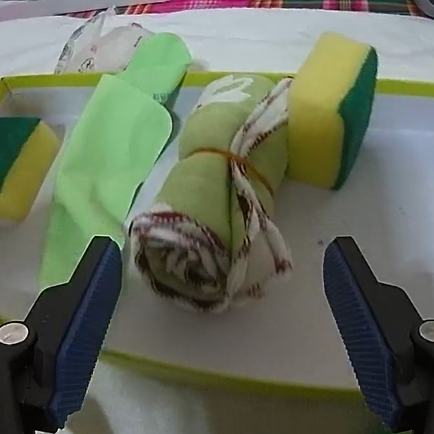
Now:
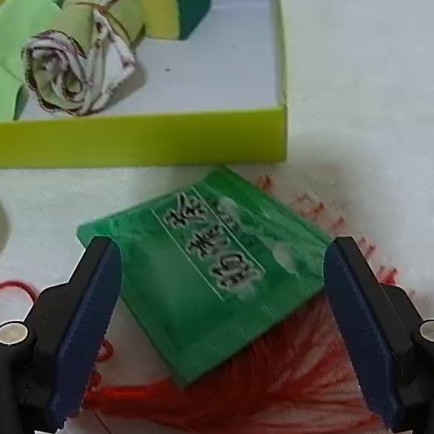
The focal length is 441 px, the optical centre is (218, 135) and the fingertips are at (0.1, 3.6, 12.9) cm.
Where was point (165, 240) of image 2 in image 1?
out of view
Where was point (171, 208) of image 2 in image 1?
out of view
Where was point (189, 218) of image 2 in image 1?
out of view
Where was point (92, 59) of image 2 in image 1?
[235, 258]
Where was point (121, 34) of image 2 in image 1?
[267, 203]
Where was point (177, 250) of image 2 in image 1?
out of view
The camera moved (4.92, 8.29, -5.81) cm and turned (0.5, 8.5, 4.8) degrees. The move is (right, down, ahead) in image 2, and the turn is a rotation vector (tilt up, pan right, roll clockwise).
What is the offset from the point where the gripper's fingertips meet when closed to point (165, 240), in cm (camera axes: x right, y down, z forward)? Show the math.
Match in image 1: out of view, so can't triangulate
Depth ~ 15.2 cm
Right of the camera = (x - centre x) * depth / focal length = (165 - 218) * 15.2 / 441 = -1.8 cm
Down from the camera = (y - centre y) * depth / focal length = (240 - 135) * 15.2 / 441 = 3.6 cm
From the fingertips = (right, down, depth) - fingertips = (-1.8, 3.6, 15.2) - (0.1, 3.6, 12.9) = (-1.9, 0.0, 2.3) cm
Would closing now pinch that exact spot? no
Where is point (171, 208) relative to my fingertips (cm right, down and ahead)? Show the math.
Match in image 1: out of view, so can't triangulate
Depth ~ 16.1 cm
Right of the camera = (x - centre x) * depth / focal length = (171 - 218) * 16.1 / 441 = -1.7 cm
Down from the camera = (y - centre y) * depth / focal length = (208 - 135) * 16.1 / 441 = 2.7 cm
From the fingertips = (right, down, depth) - fingertips = (-1.7, 2.7, 16.1) - (0.1, 3.6, 12.9) = (-1.8, -0.9, 3.2) cm
Would closing now pinch that exact spot? no
